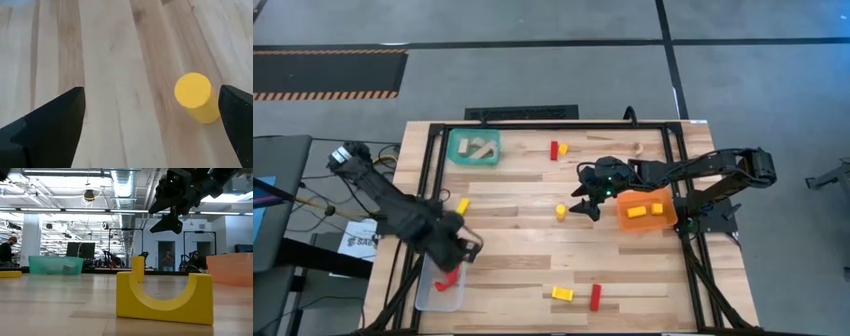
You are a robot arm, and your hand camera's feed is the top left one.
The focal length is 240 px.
wrist-cam TCP alignment to the yellow cylinder at x=194, y=96: Right by 4.0 centimeters / down by 4.0 centimeters
the yellow cylinder at x=194, y=96 offset from the fingertips along pointing direction: 6.8 centimeters
